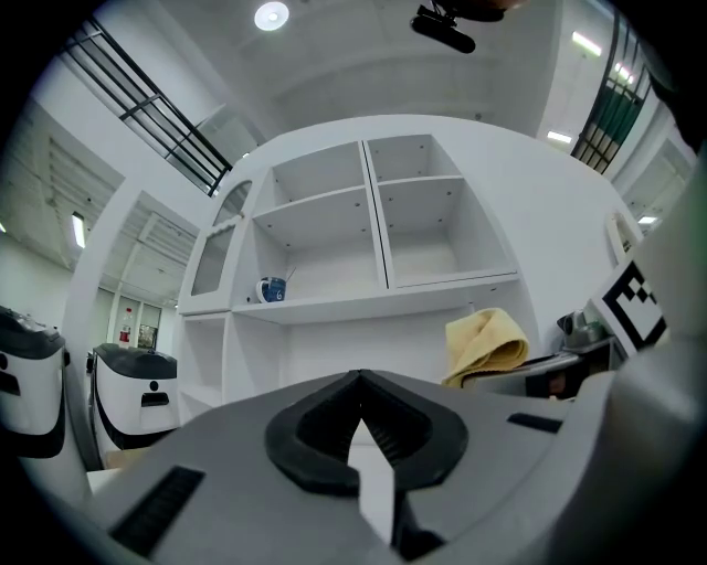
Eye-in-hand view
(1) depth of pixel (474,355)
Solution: 124 mm.
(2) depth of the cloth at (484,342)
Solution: 122 mm.
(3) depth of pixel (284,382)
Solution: 529 mm.
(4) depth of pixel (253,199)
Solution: 515 mm.
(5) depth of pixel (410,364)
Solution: 483 mm.
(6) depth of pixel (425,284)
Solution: 308 mm.
